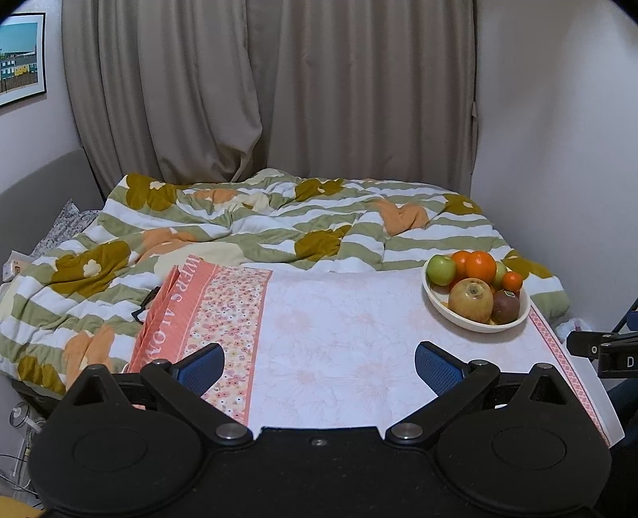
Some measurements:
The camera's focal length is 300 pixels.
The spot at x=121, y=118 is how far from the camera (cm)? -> 113.1 centimeters
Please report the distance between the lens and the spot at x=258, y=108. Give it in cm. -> 119.1 centimeters
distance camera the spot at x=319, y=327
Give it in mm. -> 426 millimeters
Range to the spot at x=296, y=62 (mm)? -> 1127 millimeters
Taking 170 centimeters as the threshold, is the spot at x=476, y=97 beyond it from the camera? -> No
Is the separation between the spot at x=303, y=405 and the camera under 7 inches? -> No
